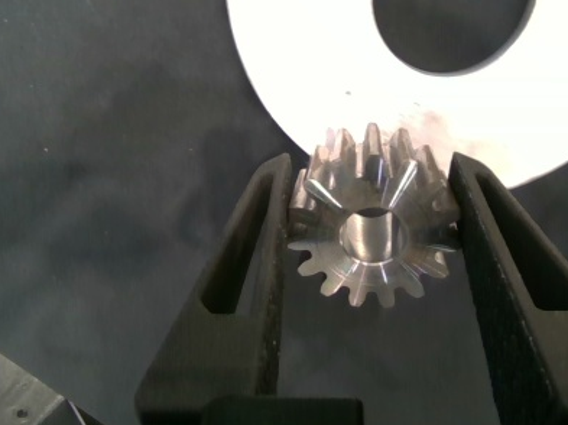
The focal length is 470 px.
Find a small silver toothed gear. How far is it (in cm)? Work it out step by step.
Pixel: (375, 211)
Edge pixels: (374, 125), (374, 292)
Size in pixels = 292 − 125 = 167 px
Real size ≈ 4.2 cm
Distance = focal length × real size ÷ size in pixels = 470 × 4.2 ÷ 167 = 11.8 cm
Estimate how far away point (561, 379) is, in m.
0.065
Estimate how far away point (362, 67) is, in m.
0.152
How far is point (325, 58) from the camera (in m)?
0.151
